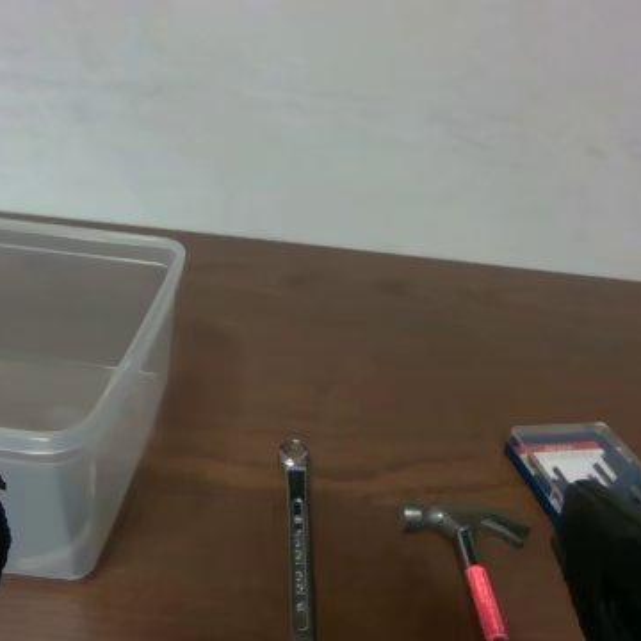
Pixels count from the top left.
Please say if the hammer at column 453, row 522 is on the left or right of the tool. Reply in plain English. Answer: That's right.
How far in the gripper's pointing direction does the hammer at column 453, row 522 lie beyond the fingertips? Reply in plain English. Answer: 16.1 cm ahead.
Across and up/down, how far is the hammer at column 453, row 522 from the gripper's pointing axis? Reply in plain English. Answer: The gripper should go 9.2 cm right and 15.3 cm down.
